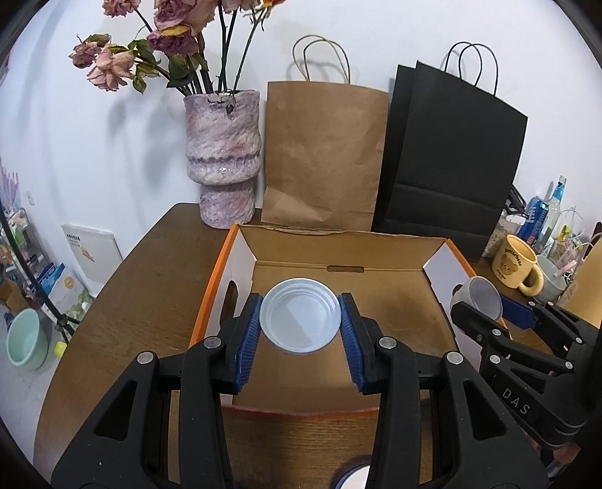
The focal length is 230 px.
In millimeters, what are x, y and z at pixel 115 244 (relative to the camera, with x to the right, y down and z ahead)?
(-642, 22, 622)

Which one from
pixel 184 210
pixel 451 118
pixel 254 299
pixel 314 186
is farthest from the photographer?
pixel 184 210

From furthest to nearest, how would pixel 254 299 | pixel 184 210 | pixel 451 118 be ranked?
pixel 184 210
pixel 451 118
pixel 254 299

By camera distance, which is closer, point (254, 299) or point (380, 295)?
point (254, 299)

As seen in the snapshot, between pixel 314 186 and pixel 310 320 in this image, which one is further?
pixel 314 186

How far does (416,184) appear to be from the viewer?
0.325m

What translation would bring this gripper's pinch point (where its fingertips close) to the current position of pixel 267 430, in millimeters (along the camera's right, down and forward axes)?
(-29, 142, 26)

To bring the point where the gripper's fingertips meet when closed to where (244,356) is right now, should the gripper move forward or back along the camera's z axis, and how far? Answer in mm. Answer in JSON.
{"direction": "back", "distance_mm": 54}

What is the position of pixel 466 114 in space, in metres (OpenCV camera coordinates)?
(0.258, -0.190, 0.249)

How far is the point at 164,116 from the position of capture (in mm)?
390

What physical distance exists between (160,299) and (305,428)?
23.9 cm

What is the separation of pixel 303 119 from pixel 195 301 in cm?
31.8

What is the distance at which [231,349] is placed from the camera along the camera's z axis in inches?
2.94

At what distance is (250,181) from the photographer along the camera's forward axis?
0.401 m

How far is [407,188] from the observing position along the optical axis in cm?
33.1

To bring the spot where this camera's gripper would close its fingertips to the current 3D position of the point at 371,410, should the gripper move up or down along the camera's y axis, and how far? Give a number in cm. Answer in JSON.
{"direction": "down", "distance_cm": 8.8}

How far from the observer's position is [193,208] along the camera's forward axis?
18.28 inches

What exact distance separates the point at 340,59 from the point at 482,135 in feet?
0.898

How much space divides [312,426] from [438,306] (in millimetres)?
245

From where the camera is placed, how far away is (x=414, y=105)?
0.261 metres

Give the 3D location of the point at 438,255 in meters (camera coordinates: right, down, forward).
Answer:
(0.224, 0.028, 0.326)

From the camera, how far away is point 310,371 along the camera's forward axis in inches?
8.37

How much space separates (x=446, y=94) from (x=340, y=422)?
43.3cm

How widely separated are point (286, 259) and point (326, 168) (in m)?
0.163

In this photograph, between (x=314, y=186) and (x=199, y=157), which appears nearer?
(x=199, y=157)

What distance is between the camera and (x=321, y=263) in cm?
34.3

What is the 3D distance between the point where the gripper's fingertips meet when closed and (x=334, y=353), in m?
0.143
